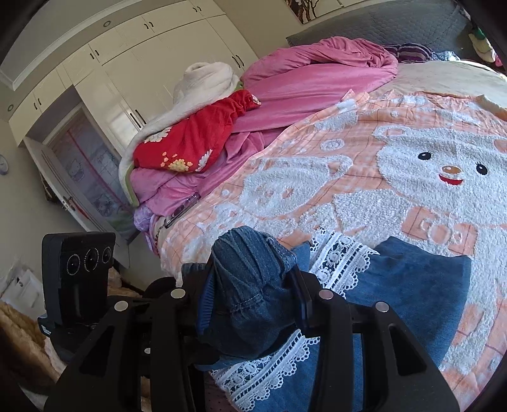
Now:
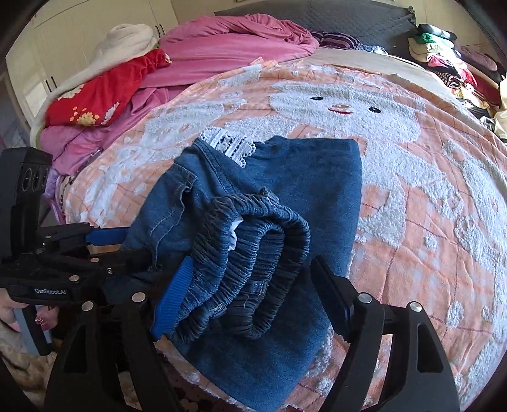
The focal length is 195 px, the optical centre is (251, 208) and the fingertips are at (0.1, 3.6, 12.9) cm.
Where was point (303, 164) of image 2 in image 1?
[415, 288]
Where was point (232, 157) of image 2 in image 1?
[344, 271]
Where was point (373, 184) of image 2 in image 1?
[473, 302]
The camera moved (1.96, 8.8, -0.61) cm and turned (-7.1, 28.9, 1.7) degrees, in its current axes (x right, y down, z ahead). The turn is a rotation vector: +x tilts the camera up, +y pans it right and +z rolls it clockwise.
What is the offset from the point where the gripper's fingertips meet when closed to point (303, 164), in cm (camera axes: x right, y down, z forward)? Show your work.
Same point in image 1: (415, 288)
Lens distortion: too large to triangulate
Estimated depth: about 17.1 cm
Right of the camera: about 4.8 cm
Down from the camera: about -4.1 cm
From the fingertips = (right, down, depth) - fingertips = (4.8, -4.1, 17.1) - (0.1, 3.6, 12.9) = (4.7, -7.7, 4.2) cm
Between the fingers? no
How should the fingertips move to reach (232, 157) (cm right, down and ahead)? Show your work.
Same point in image 1: (344, 271)
Lens distortion: too large to triangulate
Estimated depth: about 18.7 cm
Right of the camera = (x - centre x) * depth / focal length = (232 - 251) * 18.7 / 195 = -1.8 cm
Down from the camera = (y - centre y) * depth / focal length = (157 - 208) * 18.7 / 195 = -4.9 cm
From the fingertips = (right, down, depth) - fingertips = (-1.8, -4.9, 18.7) - (0.1, 3.6, 12.9) = (-1.9, -8.5, 5.8) cm
Between the fingers? no
